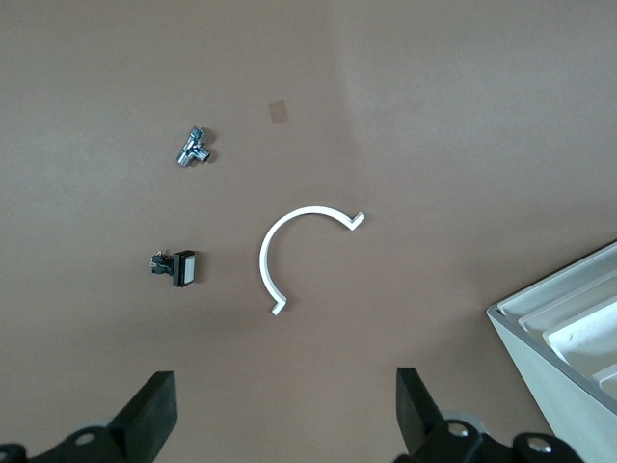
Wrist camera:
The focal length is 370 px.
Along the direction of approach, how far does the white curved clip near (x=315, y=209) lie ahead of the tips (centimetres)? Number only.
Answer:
39.4
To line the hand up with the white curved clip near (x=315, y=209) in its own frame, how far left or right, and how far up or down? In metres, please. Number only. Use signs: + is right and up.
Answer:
[+0.016, +0.066]
